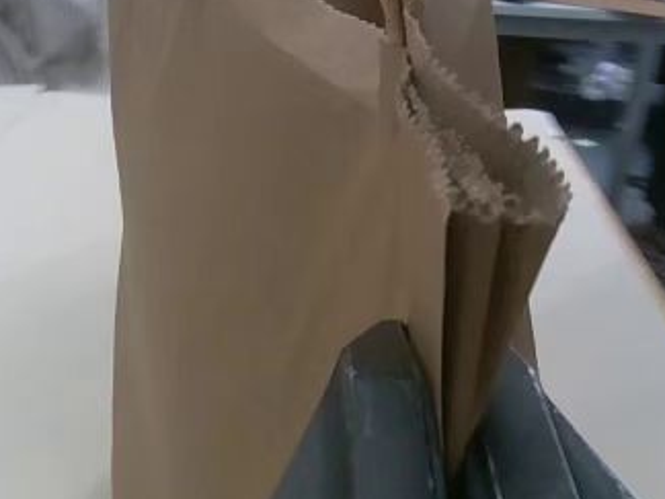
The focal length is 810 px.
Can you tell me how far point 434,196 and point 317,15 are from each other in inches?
2.01

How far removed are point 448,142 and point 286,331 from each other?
0.046 m

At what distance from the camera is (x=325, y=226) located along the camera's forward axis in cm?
10.7

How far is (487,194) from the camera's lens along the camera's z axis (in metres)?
0.070

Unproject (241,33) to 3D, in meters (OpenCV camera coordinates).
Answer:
(-0.014, -0.034, 0.128)

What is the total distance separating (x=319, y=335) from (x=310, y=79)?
34mm

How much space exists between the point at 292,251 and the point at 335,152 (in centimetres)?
1.8

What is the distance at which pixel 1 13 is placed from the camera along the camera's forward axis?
91.5 centimetres

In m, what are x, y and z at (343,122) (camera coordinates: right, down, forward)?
(0.001, -0.016, 0.100)

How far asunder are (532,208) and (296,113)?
5.0 centimetres

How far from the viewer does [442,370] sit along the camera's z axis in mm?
71

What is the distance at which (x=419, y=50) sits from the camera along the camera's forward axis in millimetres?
89

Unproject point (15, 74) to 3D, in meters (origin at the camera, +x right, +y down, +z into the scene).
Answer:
(-0.360, -0.199, 0.928)

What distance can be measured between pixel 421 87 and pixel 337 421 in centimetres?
3.7

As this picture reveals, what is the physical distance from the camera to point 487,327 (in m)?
0.069

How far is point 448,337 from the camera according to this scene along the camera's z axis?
0.070m

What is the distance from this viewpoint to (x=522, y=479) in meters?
0.065

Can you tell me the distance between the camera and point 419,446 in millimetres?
67
